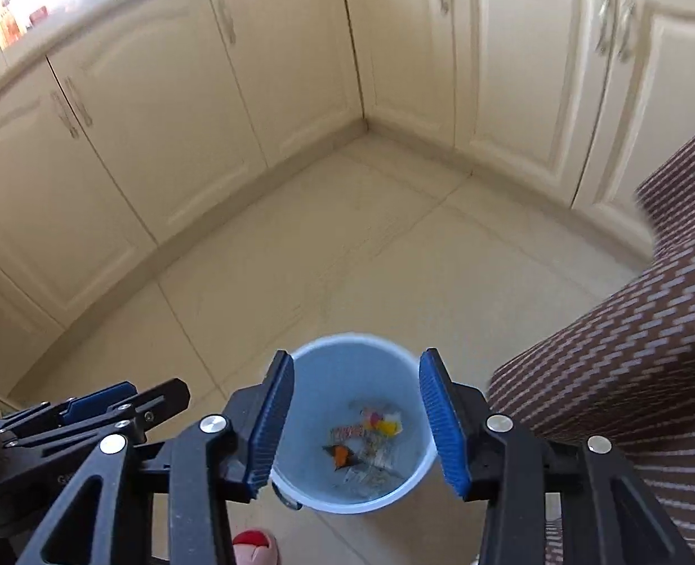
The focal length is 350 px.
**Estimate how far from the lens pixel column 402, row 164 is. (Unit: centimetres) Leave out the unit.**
110.4

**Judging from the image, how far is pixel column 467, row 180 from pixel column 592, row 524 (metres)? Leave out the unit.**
1.085

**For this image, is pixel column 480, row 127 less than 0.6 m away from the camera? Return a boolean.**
false

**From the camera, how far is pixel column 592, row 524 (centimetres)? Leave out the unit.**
4.0

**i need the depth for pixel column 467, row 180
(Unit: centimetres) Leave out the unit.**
100.8

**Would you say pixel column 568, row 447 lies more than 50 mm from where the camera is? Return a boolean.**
true

